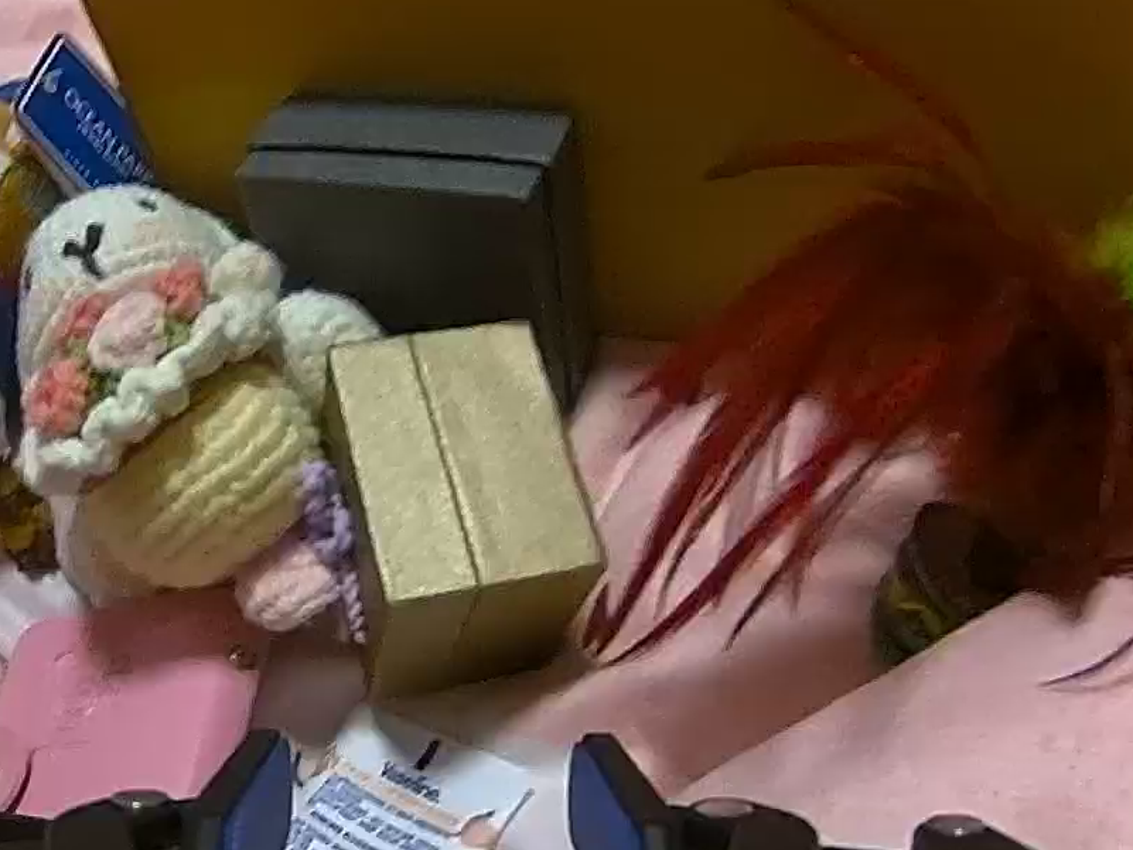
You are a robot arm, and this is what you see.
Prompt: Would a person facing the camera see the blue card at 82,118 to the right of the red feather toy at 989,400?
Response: Yes.

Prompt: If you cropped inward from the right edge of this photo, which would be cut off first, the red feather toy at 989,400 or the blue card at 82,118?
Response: The red feather toy.

